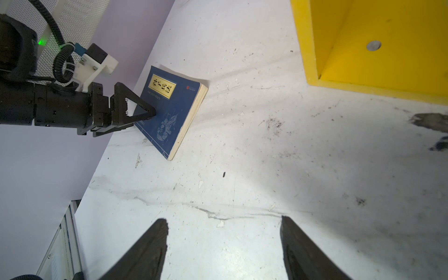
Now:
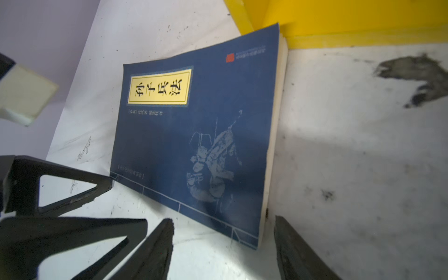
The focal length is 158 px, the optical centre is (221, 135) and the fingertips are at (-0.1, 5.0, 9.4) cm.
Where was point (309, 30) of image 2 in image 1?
[362, 82]
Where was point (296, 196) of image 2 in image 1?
[335, 198]
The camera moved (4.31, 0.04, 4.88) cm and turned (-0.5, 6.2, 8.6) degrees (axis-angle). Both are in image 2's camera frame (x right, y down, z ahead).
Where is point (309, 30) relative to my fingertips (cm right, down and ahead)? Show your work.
In image 1: (362, 82)
Lens distortion: small
With the camera's turn undone = (362, 82) rotated by (0.5, -6.2, -8.6) degrees = (326, 67)
Parallax in y = 67 - 30 = 37 px
Pixels from centre = 67 - 135 = -68 px
Depth = (focal length * move down - pixels from centre * move ahead) / parallax = (158 * 0.04 - (-68) * 4.88) / 37 = (6.32 - (-331.84)) / 37 = 338.16 / 37 = 9.1 cm
Right of the camera ~ 5.1 cm
Down from the camera ~ -5.7 cm
From the fingertips = (right, down, depth) - fingertips = (5.1, -5.7, 9.1) - (-0.1, 5.0, 9.4) = (5.2, -10.7, -0.3) cm
Is that point where the fingertips would close? no
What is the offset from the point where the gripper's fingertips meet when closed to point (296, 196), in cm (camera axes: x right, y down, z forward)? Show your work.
In image 1: (335, 198)
Lens distortion: small
With the camera's turn undone = (335, 198) rotated by (0.5, -6.2, -8.6) degrees = (318, 177)
Parallax in x = 318 - 296 = 22 px
Pixels from centre = 318 - 221 = 97 px
Depth = (focal length * move right - pixels from centre * move ahead) / parallax = (158 * 4.31 - 97 * 4.88) / 22 = (680.98 - 473.36) / 22 = 207.62 / 22 = 9.4 cm
Right of the camera ~ 4.5 cm
Down from the camera ~ 3.4 cm
From the fingertips = (right, down, depth) - fingertips = (4.5, 3.4, 9.4) - (-0.1, 5.0, 9.4) = (4.6, -1.6, 0.0) cm
Is that point where the fingertips would close? maybe
